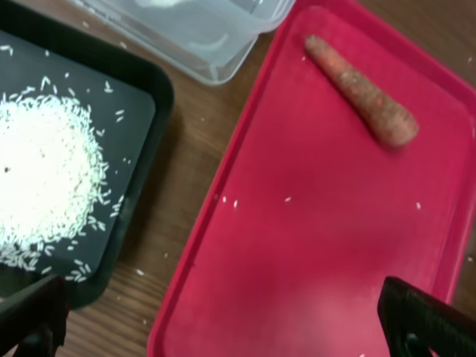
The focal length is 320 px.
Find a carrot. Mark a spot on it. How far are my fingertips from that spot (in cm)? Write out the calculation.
Where the fingertips would meet: pixel (222, 293), depth: about 9.5 cm
Carrot: pixel (389, 119), depth: about 31.9 cm
Forward = object depth - fingertip depth = 31.9 - 9.5 = 22.4 cm
Right of the fingertips: about 16.4 cm
Down from the fingertips: about -9.3 cm
Distance = sqrt(forward^2 + right^2 + down^2) = sqrt(22.4^2 + 16.4^2 + (-9.3)^2) = 29.3 cm
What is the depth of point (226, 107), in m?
0.30
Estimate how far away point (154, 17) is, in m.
0.27
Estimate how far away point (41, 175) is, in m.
0.25
